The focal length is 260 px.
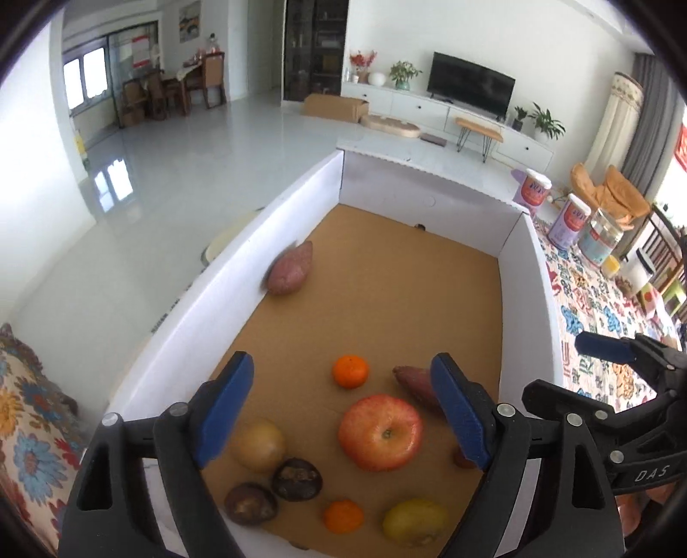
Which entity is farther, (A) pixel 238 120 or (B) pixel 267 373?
(A) pixel 238 120

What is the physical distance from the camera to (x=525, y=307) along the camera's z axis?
0.246m

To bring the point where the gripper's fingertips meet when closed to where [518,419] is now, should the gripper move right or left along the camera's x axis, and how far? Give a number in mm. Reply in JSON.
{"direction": "right", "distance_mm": 58}

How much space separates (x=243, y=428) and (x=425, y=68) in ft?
9.972

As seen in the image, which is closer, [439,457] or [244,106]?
[439,457]

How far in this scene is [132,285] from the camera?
0.920m

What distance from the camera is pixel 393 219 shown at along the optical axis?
40.9 centimetres

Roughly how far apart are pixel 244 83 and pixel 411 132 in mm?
2823

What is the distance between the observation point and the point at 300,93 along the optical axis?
2.540m

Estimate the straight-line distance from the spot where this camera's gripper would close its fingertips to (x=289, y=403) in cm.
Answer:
12.9

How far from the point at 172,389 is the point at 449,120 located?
2880mm

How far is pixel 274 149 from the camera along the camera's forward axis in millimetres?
1812

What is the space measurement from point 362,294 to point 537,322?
7.93 inches

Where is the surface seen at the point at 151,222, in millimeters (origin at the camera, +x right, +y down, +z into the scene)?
(-1066, -349, 1192)

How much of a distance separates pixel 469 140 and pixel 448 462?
2.777 metres

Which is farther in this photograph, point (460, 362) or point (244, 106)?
point (244, 106)

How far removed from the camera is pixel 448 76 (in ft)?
6.135

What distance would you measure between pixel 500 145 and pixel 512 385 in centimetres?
274.9

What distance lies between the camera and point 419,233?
394 millimetres

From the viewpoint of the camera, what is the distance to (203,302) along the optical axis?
18.6cm

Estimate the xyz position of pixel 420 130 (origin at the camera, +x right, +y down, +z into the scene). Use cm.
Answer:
(78.2, -150.7, 219.9)

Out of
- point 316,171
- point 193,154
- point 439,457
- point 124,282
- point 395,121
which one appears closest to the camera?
point 439,457

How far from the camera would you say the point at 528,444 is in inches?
2.07

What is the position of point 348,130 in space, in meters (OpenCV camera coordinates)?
(0.076, -1.427, 2.172)

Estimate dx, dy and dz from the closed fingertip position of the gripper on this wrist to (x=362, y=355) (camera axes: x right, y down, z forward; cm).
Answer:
(2.3, 3.7, 13.2)

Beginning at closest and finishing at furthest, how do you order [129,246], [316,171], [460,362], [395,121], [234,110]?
1. [460,362]
2. [316,171]
3. [129,246]
4. [395,121]
5. [234,110]

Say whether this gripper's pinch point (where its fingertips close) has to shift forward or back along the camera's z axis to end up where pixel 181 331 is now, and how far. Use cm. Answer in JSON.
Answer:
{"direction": "forward", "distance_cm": 3.8}
